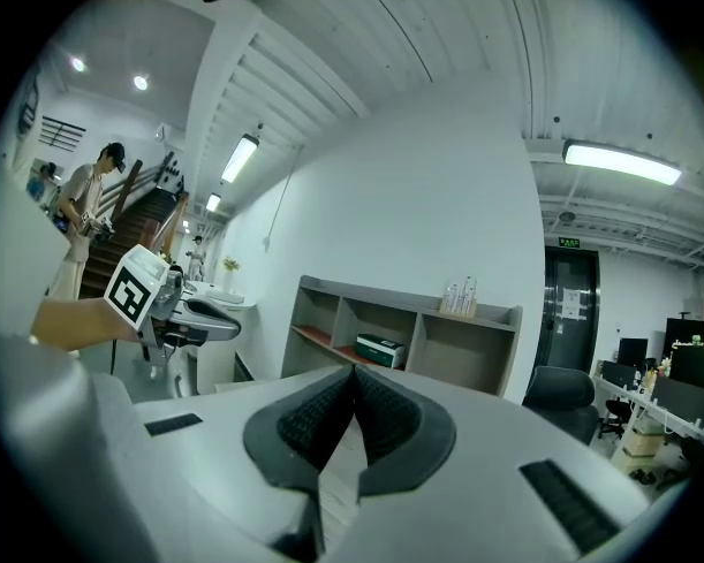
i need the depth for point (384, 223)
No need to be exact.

808 mm

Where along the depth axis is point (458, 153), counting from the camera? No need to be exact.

614 mm

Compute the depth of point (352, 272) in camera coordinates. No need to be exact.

877 mm

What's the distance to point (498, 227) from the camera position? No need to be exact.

483 mm

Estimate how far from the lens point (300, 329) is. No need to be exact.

850 mm

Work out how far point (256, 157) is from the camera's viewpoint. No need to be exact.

2150 mm

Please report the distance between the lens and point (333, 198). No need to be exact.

1129 mm

